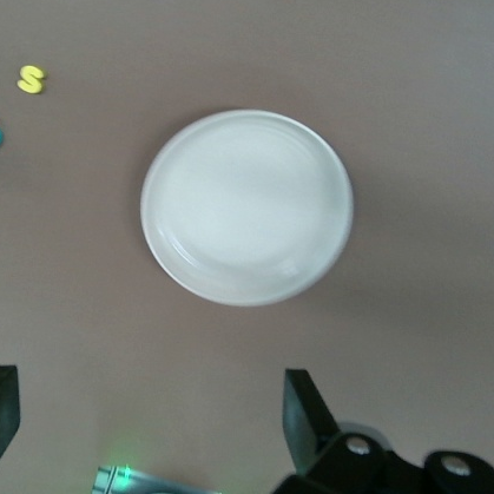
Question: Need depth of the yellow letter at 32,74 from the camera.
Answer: 42.0 cm

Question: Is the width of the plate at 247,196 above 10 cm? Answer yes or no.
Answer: yes

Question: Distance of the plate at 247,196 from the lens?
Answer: 45.1 cm

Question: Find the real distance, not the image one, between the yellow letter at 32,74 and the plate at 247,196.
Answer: 23.3 cm

